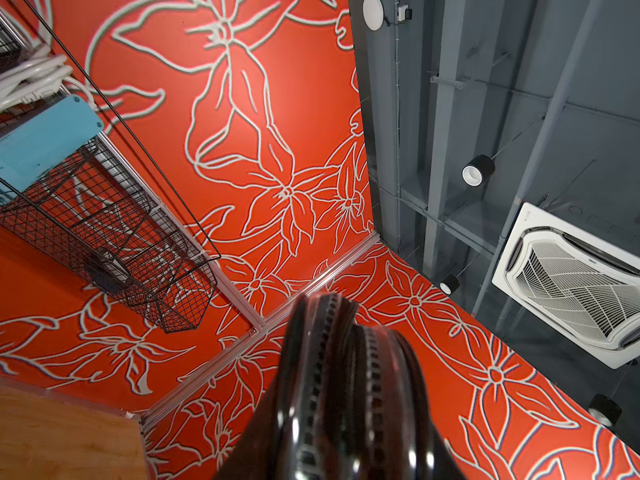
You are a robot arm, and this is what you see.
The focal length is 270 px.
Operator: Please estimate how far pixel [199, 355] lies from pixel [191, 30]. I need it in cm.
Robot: Around 81.5 cm, point to point.
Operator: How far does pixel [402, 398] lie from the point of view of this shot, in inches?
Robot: Looks like 2.7 in.
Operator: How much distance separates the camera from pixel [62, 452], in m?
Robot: It's about 0.588 m away.
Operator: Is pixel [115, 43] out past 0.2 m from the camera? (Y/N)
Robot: Y
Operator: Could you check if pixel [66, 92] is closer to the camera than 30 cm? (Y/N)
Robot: N
